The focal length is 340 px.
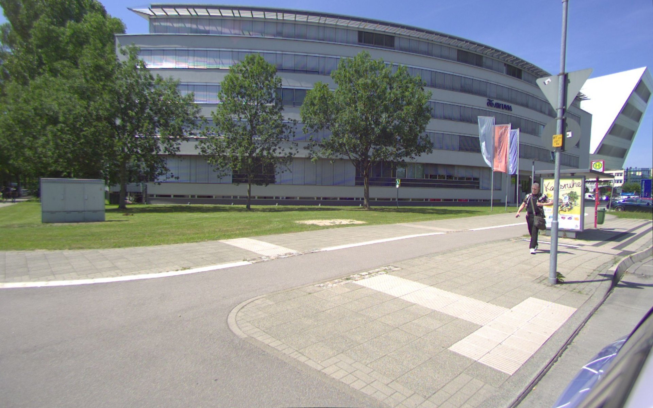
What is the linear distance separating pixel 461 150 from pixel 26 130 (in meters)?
43.1

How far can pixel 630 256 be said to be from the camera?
27.8 ft

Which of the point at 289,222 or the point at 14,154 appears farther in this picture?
the point at 14,154

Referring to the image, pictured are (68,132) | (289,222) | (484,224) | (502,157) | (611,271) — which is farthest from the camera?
(502,157)

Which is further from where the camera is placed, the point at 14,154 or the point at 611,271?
the point at 14,154

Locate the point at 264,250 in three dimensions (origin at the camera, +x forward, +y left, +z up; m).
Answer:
(7.90, 1.36, -1.13)

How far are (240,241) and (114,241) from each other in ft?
10.2

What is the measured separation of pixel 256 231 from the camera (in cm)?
1071

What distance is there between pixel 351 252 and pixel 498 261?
10.6 feet

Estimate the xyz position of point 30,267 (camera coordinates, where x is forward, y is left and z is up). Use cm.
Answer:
(605, 523, -117)

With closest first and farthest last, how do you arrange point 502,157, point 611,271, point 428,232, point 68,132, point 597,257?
point 611,271, point 597,257, point 428,232, point 68,132, point 502,157

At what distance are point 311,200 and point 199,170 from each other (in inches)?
453

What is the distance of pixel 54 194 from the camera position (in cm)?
1283

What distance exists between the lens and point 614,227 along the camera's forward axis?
51.3 ft

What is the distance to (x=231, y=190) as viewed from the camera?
33.6 meters

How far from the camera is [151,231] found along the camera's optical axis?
33.1ft

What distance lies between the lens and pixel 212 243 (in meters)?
8.56

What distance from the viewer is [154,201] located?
110 ft

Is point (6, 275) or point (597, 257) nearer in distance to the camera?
point (6, 275)

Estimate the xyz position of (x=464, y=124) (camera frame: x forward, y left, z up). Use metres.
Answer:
(38.63, -16.28, 8.29)

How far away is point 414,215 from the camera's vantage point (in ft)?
61.9

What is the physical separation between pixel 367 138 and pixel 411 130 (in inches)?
122

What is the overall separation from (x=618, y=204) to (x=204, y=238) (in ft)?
132
